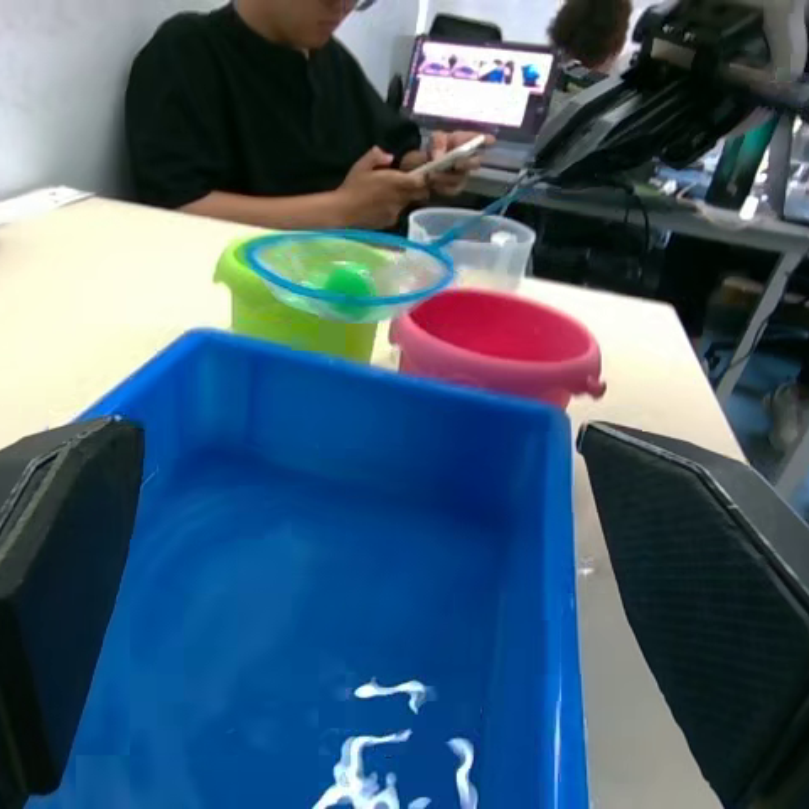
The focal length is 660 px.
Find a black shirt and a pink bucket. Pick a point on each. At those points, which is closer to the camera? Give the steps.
Black shirt: pixel (238, 113), depth: about 95.7 cm
Pink bucket: pixel (557, 358), depth: about 34.8 cm
Depths: 34.8 < 95.7
Closer: pink bucket
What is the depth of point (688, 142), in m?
0.292
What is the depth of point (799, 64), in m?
0.273
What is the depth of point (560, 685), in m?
0.170
